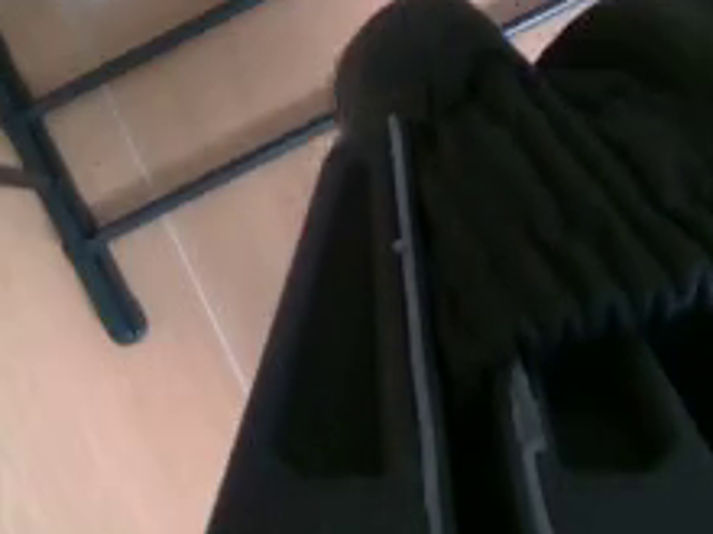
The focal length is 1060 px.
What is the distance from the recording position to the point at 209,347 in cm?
122.7

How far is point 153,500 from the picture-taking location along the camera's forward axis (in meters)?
1.231

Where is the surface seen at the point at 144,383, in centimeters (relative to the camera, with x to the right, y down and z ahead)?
(-24.5, 13.2, 123.0)

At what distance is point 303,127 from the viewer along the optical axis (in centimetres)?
120.4

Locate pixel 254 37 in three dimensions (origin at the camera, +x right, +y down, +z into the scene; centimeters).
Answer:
(-11.9, -26.8, 121.5)

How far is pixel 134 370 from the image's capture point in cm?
123.0

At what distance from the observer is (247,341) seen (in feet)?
4.011

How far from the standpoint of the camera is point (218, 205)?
122.2cm

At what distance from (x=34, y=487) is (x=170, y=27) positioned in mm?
555

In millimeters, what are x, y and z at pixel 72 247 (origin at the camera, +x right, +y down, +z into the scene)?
(-323, -24, 1204)

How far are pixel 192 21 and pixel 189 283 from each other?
303 mm

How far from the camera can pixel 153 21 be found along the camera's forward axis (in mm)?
1222

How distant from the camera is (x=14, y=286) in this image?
4.048 feet

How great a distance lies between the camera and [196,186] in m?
1.214
